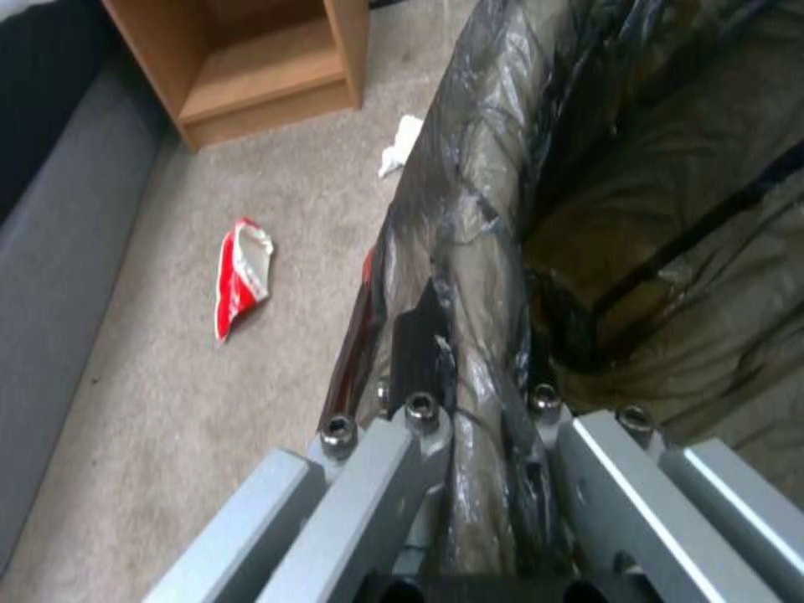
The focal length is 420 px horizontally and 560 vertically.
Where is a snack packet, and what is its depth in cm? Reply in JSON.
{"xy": [241, 275], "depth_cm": 63.4}
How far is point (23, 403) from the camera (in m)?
0.595
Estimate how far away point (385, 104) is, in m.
0.846
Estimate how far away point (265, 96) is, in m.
0.845
